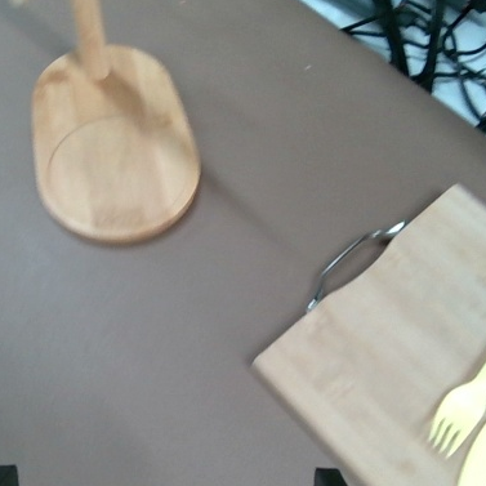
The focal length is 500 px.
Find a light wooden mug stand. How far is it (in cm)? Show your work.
Position in the image: (114, 147)
Edge pixels: (32, 117), (186, 117)
Size in the image = 186 - 32 = 154 px
True size: about 13.9 cm
Depth = focal length * true size / size in the image = 500 * 13.9 / 154 = 45.1 cm
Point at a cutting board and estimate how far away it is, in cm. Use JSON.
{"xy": [364, 369], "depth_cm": 35.5}
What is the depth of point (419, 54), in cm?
50.1
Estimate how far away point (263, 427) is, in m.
0.352
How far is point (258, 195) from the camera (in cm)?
43.0
